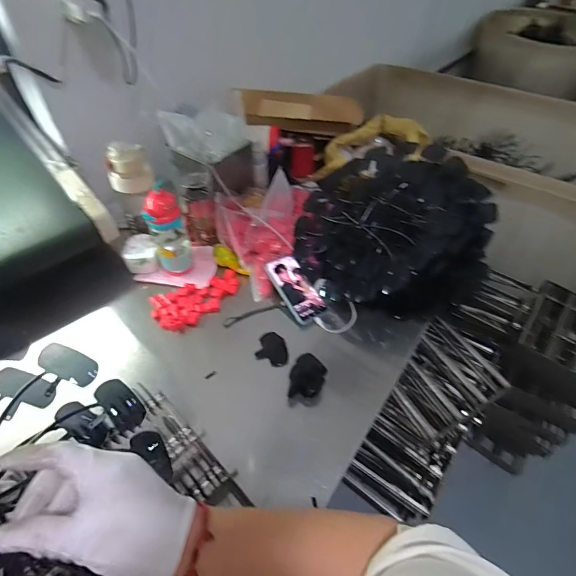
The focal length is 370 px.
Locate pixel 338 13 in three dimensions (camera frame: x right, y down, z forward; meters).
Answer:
(0.216, -1.184, 1.598)

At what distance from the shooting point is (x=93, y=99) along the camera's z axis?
0.93 m

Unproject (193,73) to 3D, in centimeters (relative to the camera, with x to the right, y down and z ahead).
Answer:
(-37.5, -85.3, 147.8)

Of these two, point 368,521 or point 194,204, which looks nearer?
point 368,521

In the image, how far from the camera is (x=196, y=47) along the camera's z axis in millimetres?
1414

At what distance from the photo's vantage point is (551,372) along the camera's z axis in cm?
110.0

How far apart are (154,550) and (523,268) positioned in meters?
1.33

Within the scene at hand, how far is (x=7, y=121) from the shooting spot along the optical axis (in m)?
0.97

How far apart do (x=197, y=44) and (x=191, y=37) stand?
0.108ft

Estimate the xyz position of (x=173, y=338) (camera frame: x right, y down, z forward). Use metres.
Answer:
(-0.495, 0.216, 1.604)

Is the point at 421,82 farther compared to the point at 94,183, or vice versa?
the point at 421,82

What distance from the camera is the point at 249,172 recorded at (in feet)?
3.21

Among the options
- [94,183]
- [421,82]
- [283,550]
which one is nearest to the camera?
[283,550]

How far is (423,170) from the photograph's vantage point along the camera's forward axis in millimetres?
774

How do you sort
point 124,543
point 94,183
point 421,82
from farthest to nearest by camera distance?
point 421,82, point 94,183, point 124,543

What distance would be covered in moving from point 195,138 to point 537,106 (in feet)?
4.62

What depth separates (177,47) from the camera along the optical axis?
1.37 metres

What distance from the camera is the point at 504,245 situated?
125.3 cm

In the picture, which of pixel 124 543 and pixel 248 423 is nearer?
pixel 124 543

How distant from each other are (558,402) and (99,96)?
1551 mm

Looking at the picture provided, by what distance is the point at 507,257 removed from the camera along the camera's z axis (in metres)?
1.25

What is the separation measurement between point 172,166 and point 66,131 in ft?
0.93

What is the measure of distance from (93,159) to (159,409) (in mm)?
766
